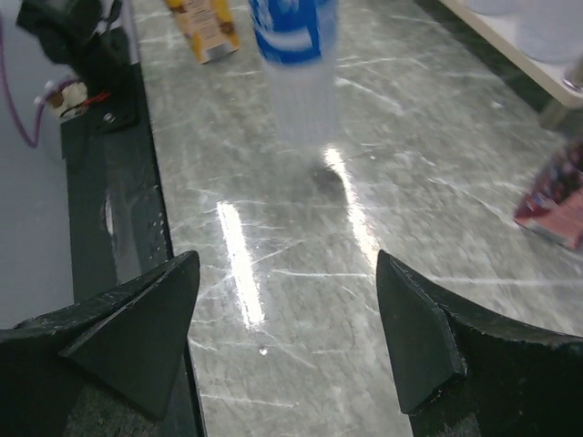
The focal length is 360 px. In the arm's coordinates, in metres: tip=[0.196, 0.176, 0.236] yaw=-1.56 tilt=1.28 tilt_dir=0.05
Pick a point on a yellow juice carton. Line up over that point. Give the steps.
Yellow juice carton: at (205, 20)
Going straight down, the gripper lands at: (329, 324)
Gap right in the picture ~ -0.142 m
Gap up in the picture ~ 0.372 m
Picture right, in the arm's axes = (cos(yaw), sin(yaw)) = (cos(-1.56), sin(-1.56)) = (0.011, -1.000)
Picture up, in the arm's axes = (-sin(yaw), cos(yaw)) = (1.000, 0.011)
Move = gap right * picture right + gap up * picture up = -0.142 * (0.011, -1.000) + 0.372 * (1.000, 0.011) = (0.370, 0.146) m
Goal = tip + move = (0.196, 0.176) + (0.370, 0.146) = (0.566, 0.322) m
Length of the move = sqrt(0.370**2 + 0.146**2) = 0.398 m
Already lined up (within 0.02 m)? 0.398 >= 0.02, so no
